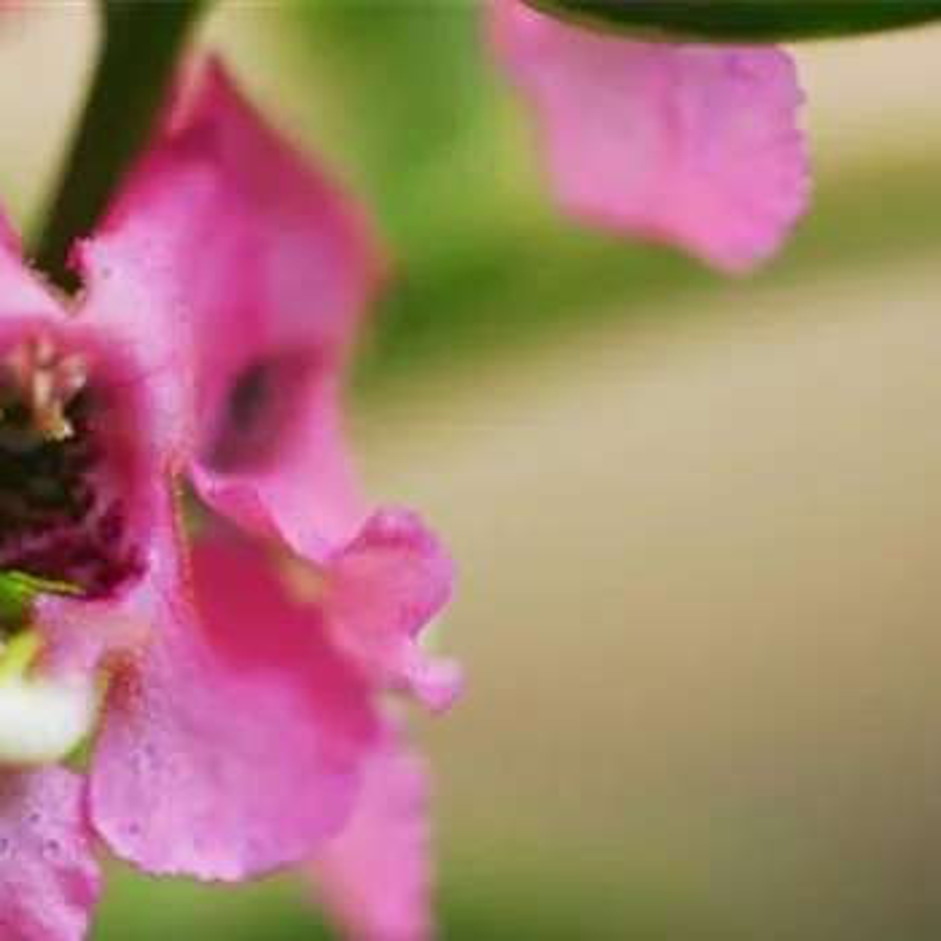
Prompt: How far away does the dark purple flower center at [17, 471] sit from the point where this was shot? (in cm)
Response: 10.1 cm

